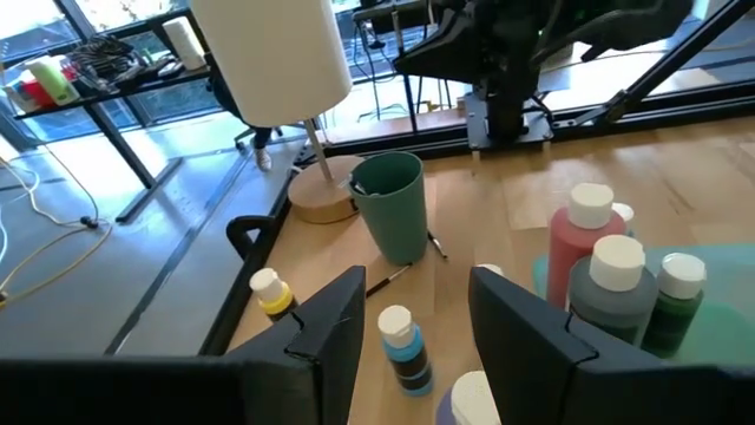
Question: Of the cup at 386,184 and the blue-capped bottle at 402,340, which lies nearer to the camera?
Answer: Closer: the blue-capped bottle

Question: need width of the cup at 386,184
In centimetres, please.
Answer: 7.4 centimetres wide.

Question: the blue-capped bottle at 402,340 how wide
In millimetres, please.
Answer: 30 millimetres

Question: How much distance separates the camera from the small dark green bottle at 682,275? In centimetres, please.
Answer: Estimated at 27.0 centimetres.

